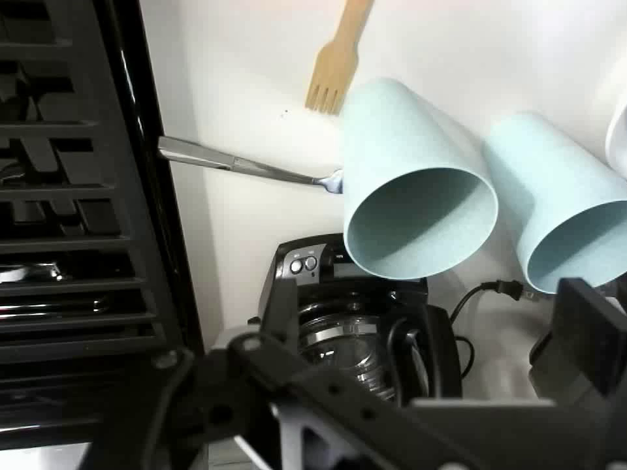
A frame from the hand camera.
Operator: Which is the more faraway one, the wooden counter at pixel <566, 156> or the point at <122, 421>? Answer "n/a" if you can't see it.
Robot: n/a
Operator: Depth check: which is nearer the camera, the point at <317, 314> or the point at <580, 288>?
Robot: point at <580, 288>
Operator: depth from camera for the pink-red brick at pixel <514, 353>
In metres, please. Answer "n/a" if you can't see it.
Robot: n/a
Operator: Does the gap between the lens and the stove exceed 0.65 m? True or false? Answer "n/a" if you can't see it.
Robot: false
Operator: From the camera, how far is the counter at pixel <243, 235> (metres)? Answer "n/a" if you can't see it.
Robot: 0.444
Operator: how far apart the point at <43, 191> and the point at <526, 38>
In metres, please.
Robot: 0.359
